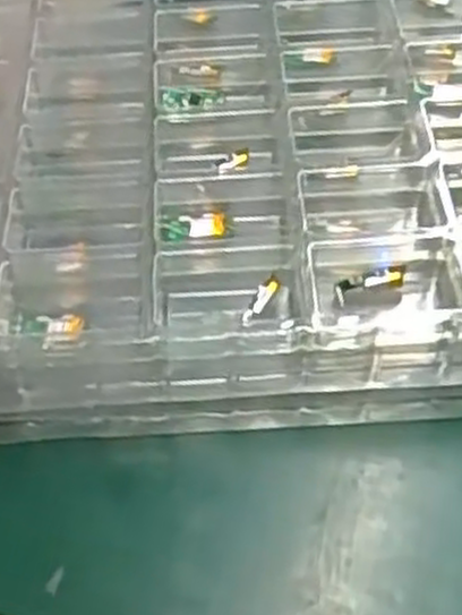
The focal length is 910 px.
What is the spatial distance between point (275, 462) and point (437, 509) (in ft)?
0.20

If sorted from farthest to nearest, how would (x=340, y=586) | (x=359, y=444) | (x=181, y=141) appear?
(x=181, y=141) → (x=359, y=444) → (x=340, y=586)

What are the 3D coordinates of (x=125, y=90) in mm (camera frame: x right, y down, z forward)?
(-50, -103, 417)

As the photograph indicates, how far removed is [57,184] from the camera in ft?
1.25

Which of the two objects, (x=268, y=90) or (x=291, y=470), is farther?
(x=268, y=90)

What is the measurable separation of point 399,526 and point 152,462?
9.2 centimetres

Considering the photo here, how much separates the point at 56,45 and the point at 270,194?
5.73 inches

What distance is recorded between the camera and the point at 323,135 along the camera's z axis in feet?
1.30

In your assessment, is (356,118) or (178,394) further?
(356,118)

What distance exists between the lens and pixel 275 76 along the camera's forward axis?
1.338 feet

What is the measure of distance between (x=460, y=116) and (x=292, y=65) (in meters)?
0.08

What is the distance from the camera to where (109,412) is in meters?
0.34

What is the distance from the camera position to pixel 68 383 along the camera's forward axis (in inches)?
12.98

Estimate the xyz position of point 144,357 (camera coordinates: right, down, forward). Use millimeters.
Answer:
(-31, 17, 322)

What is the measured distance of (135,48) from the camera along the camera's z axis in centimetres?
42.5

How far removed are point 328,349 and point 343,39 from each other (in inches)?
7.00

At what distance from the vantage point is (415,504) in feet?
1.08

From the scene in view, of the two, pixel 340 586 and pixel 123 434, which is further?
pixel 123 434

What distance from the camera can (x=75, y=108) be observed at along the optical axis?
419mm

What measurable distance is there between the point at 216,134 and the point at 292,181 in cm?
5.2

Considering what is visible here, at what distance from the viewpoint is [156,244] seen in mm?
344

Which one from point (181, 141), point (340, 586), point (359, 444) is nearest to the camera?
point (340, 586)

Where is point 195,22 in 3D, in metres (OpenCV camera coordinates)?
(-0.018, -0.143, 0.442)
